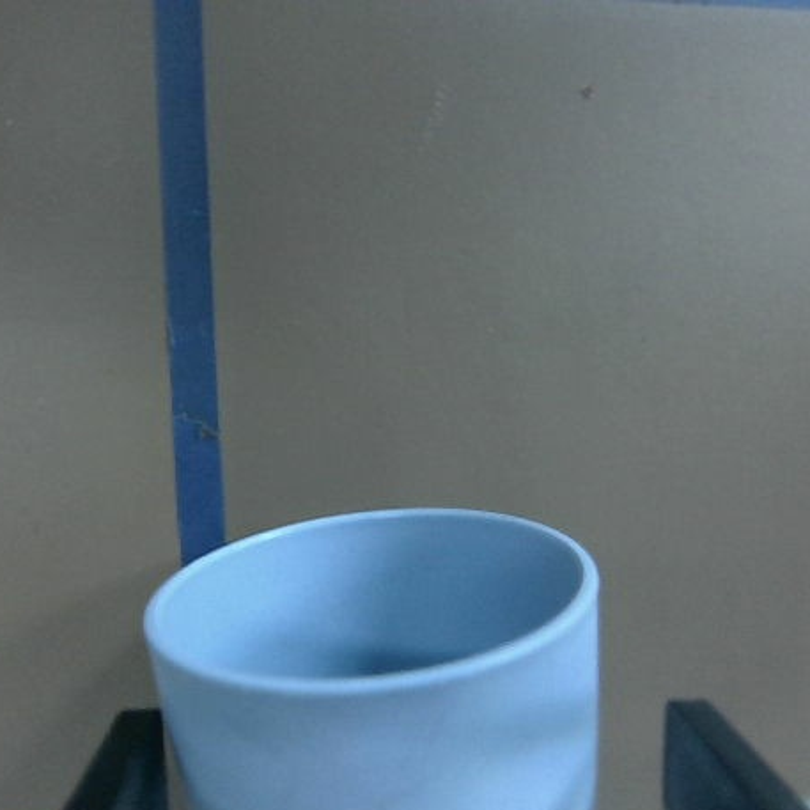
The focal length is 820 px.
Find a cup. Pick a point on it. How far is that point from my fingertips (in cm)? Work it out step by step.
Where the fingertips would meet: pixel (408, 724), depth ≈ 16.0 cm
Cup: pixel (380, 709), depth ≈ 11.8 cm
Ahead = object depth - fingertip depth = 11.8 - 16.0 = -4.2 cm
Right of the fingertips ≈ -0.7 cm
Down from the fingertips ≈ -1.8 cm
Distance = √(ahead² + right² + down²) = √((-4.2)² + (-0.7)² + (-1.8)²) = 4.6 cm
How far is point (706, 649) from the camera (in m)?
0.21
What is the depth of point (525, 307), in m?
0.19
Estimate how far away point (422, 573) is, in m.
0.18
